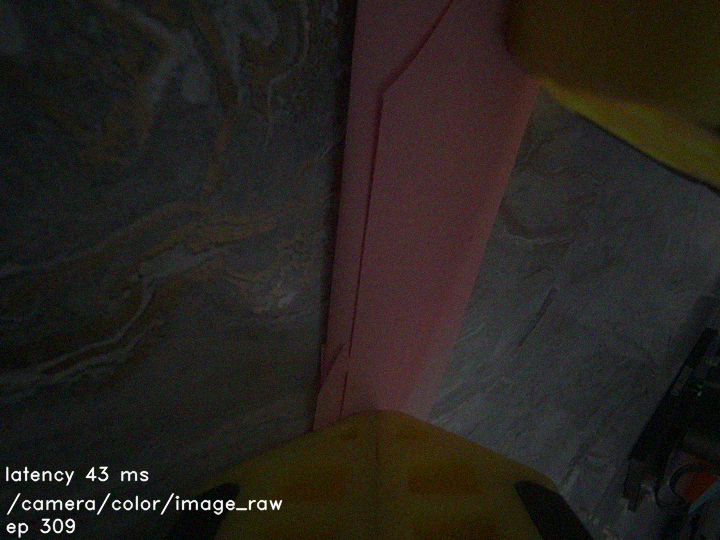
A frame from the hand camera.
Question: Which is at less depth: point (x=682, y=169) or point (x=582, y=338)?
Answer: Point (x=682, y=169)

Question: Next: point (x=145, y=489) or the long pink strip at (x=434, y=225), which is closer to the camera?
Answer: Point (x=145, y=489)

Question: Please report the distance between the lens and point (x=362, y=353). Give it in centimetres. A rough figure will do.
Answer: About 8 cm

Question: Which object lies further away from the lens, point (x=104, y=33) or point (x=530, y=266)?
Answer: Point (x=530, y=266)

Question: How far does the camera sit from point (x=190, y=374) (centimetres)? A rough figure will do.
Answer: About 6 cm

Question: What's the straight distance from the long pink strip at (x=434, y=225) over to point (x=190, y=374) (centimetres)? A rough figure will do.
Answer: About 5 cm

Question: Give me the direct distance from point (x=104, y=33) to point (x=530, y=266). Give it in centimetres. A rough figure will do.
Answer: About 11 cm

